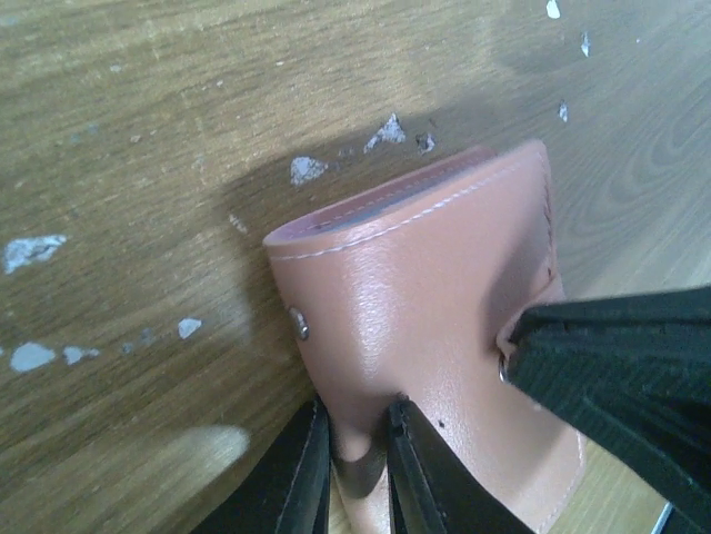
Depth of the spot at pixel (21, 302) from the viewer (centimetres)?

About 6.4 cm.

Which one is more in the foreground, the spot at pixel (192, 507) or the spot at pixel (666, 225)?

The spot at pixel (192, 507).

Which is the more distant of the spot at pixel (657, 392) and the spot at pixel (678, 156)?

The spot at pixel (678, 156).

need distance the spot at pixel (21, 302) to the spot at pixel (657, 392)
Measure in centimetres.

About 10.9 cm.

